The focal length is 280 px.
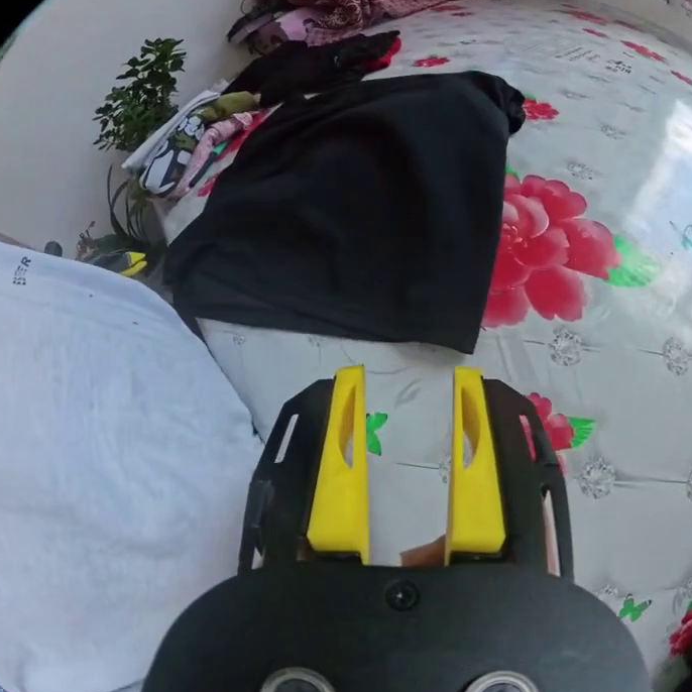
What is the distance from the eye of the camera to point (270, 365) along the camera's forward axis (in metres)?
0.351

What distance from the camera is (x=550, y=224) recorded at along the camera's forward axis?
0.819ft

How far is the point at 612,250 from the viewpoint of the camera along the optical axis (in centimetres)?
21.0

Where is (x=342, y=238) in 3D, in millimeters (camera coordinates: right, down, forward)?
(-7, -131, 340)

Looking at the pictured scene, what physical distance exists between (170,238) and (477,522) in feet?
2.727

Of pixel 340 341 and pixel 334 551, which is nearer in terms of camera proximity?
pixel 334 551

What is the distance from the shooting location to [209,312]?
0.430 m

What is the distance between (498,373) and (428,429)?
8.3cm

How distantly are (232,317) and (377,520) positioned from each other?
1.073 ft

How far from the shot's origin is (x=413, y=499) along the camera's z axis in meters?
0.230

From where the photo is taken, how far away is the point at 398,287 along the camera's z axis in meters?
0.294

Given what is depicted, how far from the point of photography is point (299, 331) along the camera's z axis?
345 millimetres

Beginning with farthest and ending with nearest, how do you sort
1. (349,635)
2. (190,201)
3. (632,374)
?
1. (190,201)
2. (632,374)
3. (349,635)

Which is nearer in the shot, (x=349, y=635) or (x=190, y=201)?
(x=349, y=635)

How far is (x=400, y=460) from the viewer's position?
0.807 ft

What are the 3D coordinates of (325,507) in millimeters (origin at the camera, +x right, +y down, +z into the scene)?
(-6, 41, 65)

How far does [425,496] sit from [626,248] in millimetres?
342

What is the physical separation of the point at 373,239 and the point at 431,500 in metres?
0.282

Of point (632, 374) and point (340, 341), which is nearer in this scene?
point (632, 374)

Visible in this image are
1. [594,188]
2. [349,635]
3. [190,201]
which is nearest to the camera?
[349,635]

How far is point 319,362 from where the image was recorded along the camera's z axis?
32.0cm

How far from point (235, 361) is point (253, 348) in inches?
1.41

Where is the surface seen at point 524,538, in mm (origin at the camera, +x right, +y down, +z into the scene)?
(40, 44, 47)
